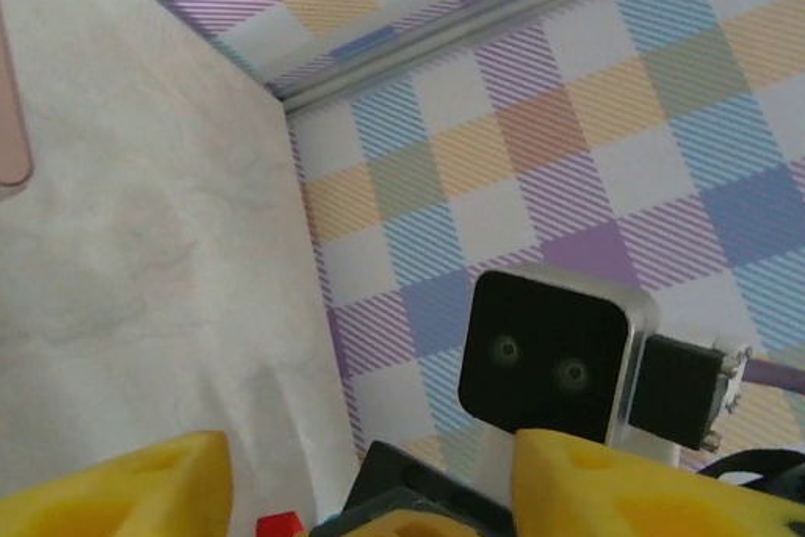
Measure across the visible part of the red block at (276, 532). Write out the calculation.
Real size ≈ 3.5 cm
Edge pixels: (256, 536), (302, 527)
Size in the image = √((302 - 256)² + (536 - 527)²) = 47 px
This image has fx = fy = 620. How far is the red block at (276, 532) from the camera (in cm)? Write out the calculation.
Depth = focal length × real size / size in the image = 620 × 3.5 / 47 = 46.2 cm
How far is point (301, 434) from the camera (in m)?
0.569
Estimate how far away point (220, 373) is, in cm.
48.1
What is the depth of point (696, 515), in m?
0.069
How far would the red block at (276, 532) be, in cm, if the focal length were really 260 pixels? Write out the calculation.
Depth = focal length × real size / size in the image = 260 × 3.5 / 47 = 19.4 cm
